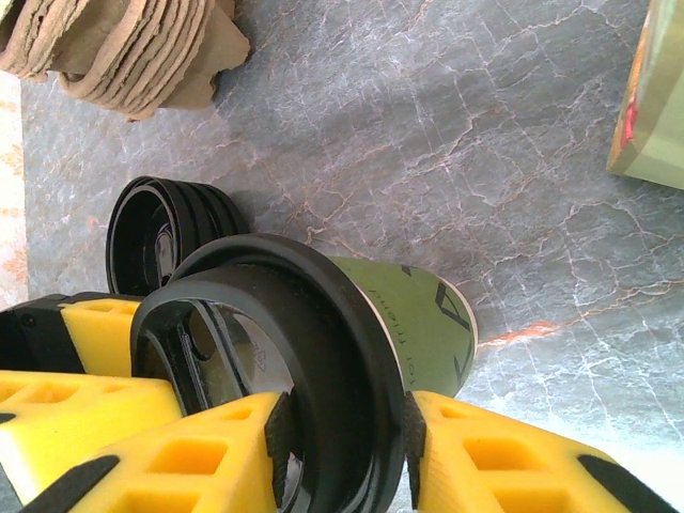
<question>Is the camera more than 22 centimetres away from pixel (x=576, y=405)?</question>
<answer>no</answer>
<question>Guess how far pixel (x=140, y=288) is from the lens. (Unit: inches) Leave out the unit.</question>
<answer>10.6</answer>
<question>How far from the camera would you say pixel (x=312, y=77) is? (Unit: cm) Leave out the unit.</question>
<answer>24.1</answer>
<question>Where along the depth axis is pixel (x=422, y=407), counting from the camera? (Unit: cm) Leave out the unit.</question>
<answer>8.0</answer>
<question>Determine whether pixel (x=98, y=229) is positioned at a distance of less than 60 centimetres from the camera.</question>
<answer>yes</answer>
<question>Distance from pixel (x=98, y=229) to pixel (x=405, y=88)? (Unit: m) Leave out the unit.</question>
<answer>0.326</answer>
